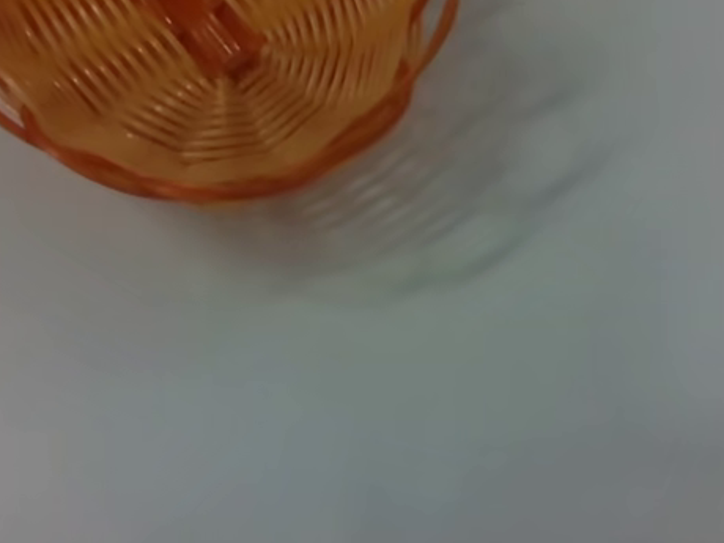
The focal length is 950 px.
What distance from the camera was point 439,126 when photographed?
26.5 cm

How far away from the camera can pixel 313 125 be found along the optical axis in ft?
0.817

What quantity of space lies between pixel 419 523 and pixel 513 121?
0.368 ft

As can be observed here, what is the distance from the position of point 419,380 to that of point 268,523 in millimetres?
51

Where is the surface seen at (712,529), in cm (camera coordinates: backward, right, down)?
(-22.0, 8.1, 6.0)

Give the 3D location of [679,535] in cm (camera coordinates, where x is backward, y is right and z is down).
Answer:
(-21.9, 7.3, 6.1)

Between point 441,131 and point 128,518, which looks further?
point 441,131

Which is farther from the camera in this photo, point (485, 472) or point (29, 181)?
point (29, 181)

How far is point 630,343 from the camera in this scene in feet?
0.780

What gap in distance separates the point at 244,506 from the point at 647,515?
0.311 ft

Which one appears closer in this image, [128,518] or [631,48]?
[128,518]

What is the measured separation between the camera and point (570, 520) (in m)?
0.222

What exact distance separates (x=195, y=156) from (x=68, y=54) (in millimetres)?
48

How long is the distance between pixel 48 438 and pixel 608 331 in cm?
14.2

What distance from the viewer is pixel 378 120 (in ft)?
0.735

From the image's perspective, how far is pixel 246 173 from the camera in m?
0.234

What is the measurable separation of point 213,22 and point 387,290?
0.094m

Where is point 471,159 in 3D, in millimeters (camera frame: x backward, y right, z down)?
(-261, 30, -30)

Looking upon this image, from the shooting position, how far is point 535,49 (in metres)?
0.273

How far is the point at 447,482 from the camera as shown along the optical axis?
227mm

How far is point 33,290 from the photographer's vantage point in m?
0.252
